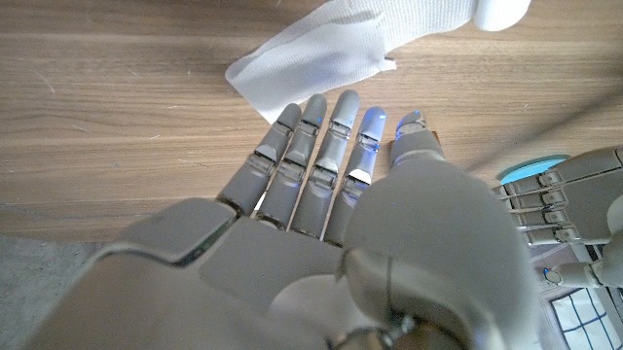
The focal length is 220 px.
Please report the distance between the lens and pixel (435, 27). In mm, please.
Approx. 148 mm
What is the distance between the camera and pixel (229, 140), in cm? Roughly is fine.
Approx. 25 cm
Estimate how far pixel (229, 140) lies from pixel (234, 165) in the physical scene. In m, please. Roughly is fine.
Approx. 0.06 m
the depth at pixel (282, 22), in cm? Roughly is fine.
Approx. 14 cm
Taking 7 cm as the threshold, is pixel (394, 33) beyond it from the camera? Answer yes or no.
Yes
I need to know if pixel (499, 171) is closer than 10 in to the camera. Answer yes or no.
No
